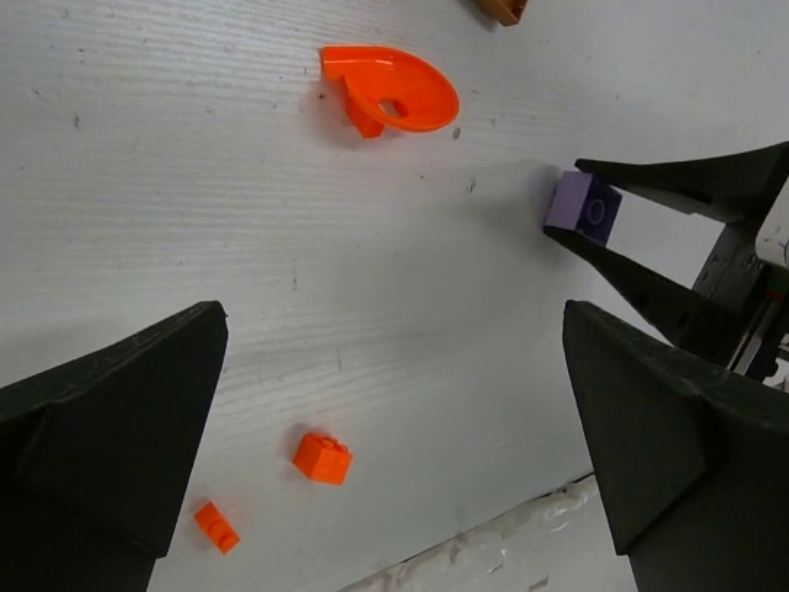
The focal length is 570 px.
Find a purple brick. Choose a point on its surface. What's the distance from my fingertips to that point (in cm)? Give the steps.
Where the fingertips would meet: pixel (390, 313), depth ≈ 14.9 cm
Purple brick: pixel (584, 205), depth ≈ 28.7 cm
Forward = object depth − fingertip depth = 28.7 − 14.9 = 13.8 cm
Right of the fingertips ≈ 9.3 cm
Down from the fingertips ≈ -3.9 cm
Straight-line distance = √(forward² + right² + down²) = √(13.8² + 9.3² + (-3.9)²) = 17.1 cm
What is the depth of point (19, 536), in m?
0.074
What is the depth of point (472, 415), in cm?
29.3
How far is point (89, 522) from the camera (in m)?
0.089
